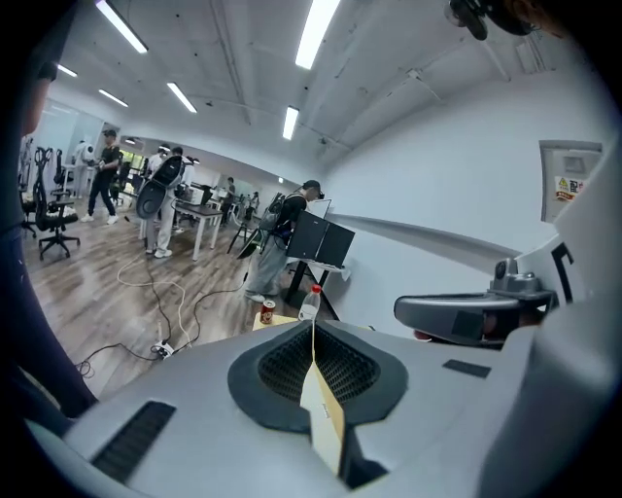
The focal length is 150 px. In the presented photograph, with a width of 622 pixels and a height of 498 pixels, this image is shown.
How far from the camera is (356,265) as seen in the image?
191.5cm

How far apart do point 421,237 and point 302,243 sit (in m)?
1.115

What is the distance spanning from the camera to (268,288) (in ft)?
6.264

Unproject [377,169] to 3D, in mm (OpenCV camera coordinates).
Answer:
(915, -1100, 1821)

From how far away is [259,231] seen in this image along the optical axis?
1.508m

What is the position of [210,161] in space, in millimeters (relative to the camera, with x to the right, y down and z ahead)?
(-3199, -2707, 3679)

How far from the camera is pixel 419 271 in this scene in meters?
1.081

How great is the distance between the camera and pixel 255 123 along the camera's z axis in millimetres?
3343

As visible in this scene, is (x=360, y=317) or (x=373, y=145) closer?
(x=360, y=317)

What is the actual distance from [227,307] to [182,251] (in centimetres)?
146.7

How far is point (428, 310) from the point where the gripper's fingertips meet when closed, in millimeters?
91

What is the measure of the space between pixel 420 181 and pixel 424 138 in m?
0.573

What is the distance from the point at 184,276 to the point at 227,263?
2.787 ft

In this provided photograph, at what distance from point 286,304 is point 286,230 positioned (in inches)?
40.31

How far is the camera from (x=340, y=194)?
109.74 inches

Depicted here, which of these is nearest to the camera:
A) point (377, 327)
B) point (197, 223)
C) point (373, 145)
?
point (377, 327)

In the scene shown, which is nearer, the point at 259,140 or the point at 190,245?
the point at 190,245

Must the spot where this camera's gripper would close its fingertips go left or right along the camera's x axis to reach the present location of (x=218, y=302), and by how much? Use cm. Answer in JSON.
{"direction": "left", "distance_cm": 103.0}

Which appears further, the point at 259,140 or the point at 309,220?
the point at 259,140

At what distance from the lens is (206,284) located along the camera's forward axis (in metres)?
1.547

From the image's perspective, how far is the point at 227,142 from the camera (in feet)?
11.408

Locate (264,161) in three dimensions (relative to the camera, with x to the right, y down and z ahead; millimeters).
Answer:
(-1439, -2614, 3971)

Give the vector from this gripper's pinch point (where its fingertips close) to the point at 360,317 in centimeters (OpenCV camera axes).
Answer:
(53.4, 73.8, 142.3)

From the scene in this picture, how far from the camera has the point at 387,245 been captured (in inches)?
59.61

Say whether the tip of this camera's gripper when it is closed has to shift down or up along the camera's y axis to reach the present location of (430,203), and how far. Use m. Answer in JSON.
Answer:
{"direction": "up", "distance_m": 0.421}

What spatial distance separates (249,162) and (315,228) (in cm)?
387.0

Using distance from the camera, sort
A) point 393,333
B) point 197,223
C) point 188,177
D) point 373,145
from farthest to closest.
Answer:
point 197,223 → point 373,145 → point 188,177 → point 393,333
